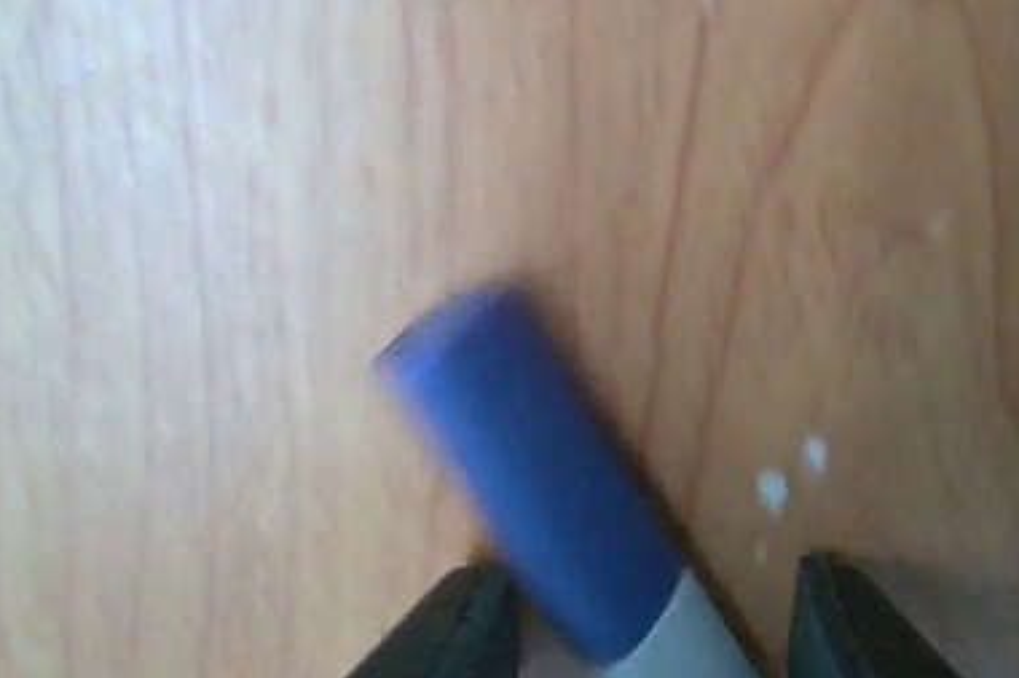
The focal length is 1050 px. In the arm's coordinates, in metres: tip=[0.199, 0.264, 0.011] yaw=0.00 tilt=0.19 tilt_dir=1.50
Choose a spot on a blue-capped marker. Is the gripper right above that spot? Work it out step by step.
Blue-capped marker: at (545, 481)
Going straight down, the gripper lands at: (651, 622)
Gap right in the picture ≈ -0.009 m
Gap up in the picture ≈ 0.018 m
Picture right, in the arm's axes = (cos(yaw), sin(yaw)) = (cos(0.00), sin(0.00)) = (1.000, 0.000)
Picture up, in the arm's axes = (-sin(yaw), cos(yaw)) = (0.000, 1.000)
Move = gap right × picture right + gap up × picture up = -0.009 × (1.000, 0.000) + 0.018 × (0.000, 1.000) = (-0.009, 0.018) m
Goal = tip + move = (0.199, 0.264) + (-0.009, 0.018) = (0.190, 0.282) m
Length of the move = √((-0.009)² + 0.018²) = 0.02012 m
Lined up (within 0.02 m)? 0.02012 ≥ 0.02, so no
